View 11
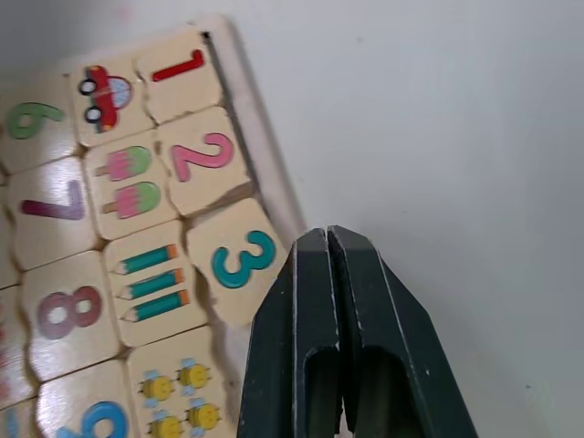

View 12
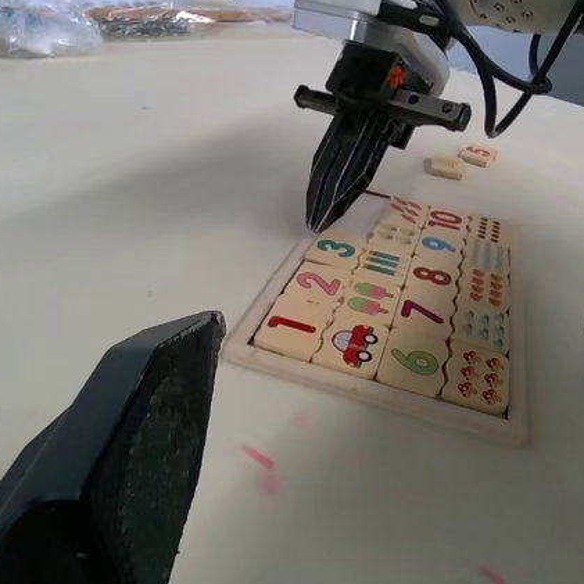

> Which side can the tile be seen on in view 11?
Left
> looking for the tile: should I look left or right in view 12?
Right
